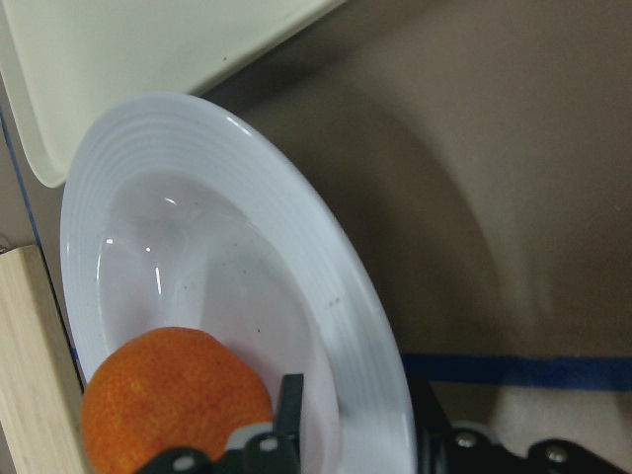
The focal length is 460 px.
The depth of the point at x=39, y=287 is 37 centimeters.
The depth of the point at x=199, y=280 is 21 centimeters.
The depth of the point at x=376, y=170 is 15 centimeters.
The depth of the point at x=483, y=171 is 13 centimeters.
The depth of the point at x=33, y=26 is 29 centimeters.
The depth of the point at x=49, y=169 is 30 centimeters.
